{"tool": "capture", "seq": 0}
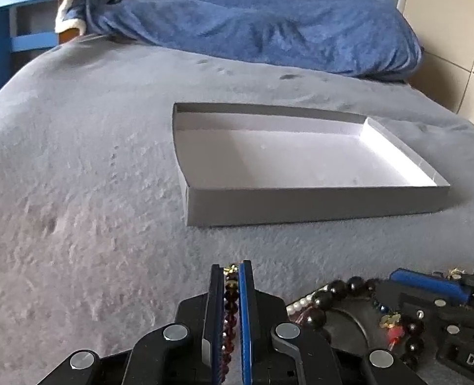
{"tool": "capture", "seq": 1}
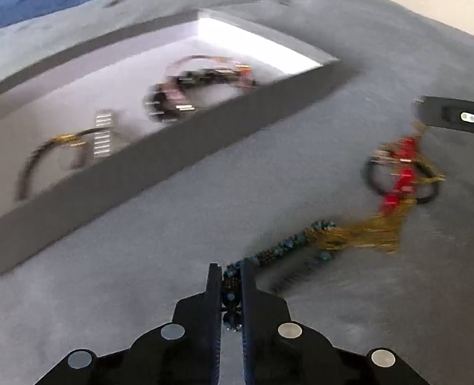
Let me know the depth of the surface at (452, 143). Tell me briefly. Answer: It's about 0.212 meters away.
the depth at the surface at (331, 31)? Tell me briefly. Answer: It's about 0.379 meters away.
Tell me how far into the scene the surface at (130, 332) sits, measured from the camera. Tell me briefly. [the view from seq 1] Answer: 0.114 meters.
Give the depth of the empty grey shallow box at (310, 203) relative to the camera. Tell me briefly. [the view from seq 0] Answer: 0.238 meters, roughly.
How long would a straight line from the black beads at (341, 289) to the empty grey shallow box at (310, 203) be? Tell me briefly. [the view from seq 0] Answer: Straight line: 0.076 meters.
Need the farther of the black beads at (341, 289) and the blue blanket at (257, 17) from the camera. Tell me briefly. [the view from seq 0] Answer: The blue blanket is farther.
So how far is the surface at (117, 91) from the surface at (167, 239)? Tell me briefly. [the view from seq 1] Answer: I get 0.164 meters.
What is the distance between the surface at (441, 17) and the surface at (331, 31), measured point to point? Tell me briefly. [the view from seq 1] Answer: It's about 1.013 meters.
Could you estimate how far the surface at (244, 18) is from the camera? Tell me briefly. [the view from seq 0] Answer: Close to 0.941 meters.
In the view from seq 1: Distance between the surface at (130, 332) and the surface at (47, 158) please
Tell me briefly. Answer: Somewhere around 0.142 meters.
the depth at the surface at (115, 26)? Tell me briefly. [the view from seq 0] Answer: Around 0.854 meters.
